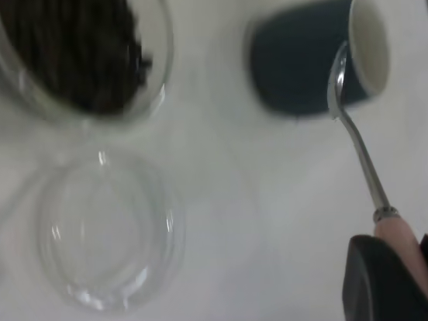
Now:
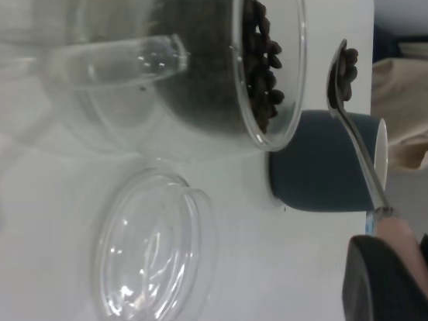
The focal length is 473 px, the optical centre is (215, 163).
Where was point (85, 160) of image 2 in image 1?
[6, 173]
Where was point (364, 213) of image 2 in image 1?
out of view
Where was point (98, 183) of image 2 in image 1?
[30, 187]
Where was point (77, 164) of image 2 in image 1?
out of view
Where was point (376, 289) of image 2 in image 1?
on the gripper
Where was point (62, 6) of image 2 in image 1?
out of view
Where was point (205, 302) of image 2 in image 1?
[212, 242]
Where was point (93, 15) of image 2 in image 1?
out of view
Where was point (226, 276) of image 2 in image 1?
[233, 211]
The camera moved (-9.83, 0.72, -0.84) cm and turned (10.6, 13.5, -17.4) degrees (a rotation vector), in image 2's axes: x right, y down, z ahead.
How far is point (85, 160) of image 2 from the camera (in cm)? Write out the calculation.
Same point in image 1: (6, 173)
Lens distortion: small
Without the rotation = (6, 173) rotated by (-10.6, -13.5, 17.4) degrees = (-153, 176)
Disparity in x = -153 − 85 = -238 px
Pixels from centre = -153 − 215 = -368 px
Depth = (focal length × move right − pixels from centre × move ahead) ÷ disparity = (473 × (-9.83) − (-368) × (-0.84)) ÷ (-238) = (-4649.59 − 309.12) ÷ (-238) = -4958.71 ÷ (-238) = 20.8 cm
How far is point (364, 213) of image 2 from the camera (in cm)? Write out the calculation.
Same point in image 1: out of view, so can't triangulate
Depth by eye ≈ 90.3 cm
